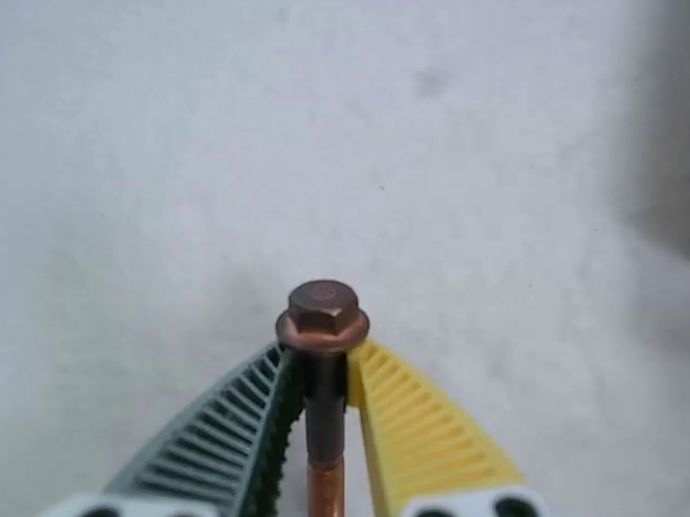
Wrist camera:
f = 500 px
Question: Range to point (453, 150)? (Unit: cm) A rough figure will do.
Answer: 20 cm

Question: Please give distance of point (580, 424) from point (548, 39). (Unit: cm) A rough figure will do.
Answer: 15 cm

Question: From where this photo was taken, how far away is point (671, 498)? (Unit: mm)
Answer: 139 mm

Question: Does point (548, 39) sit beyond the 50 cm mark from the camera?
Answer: nope

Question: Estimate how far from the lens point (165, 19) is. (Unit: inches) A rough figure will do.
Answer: 10 in

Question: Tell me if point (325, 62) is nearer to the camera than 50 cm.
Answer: yep

